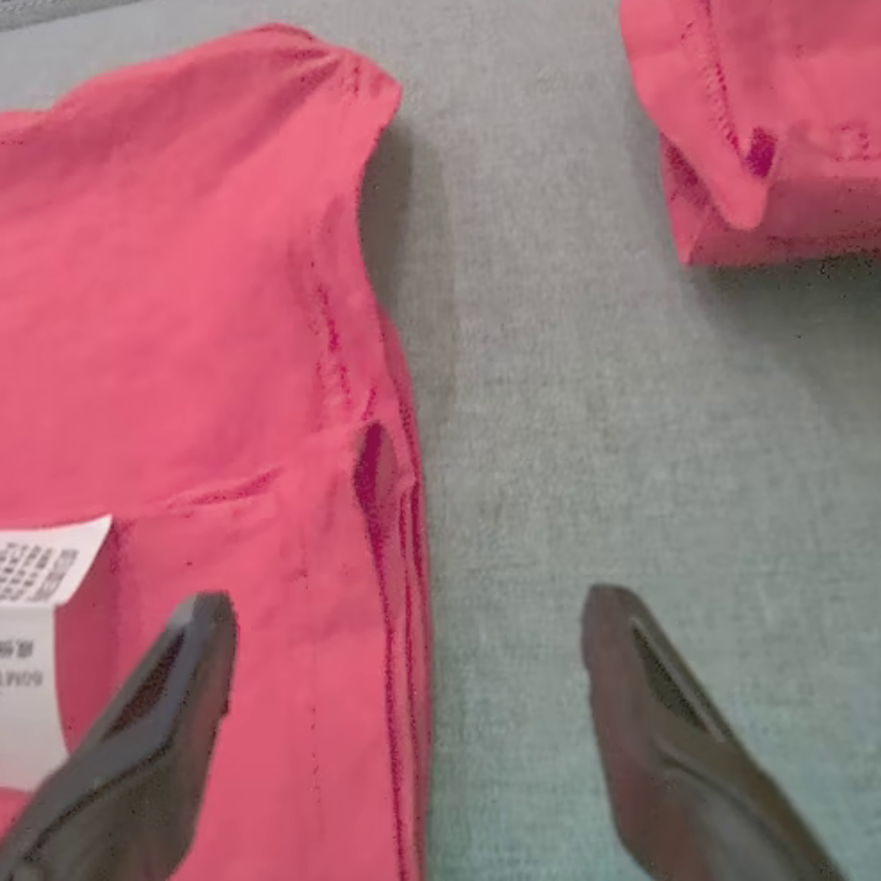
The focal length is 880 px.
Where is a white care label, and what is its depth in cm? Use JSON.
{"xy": [2, 614], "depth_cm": 13.3}
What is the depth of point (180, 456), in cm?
17.3
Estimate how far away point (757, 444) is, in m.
0.161
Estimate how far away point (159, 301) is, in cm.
19.9
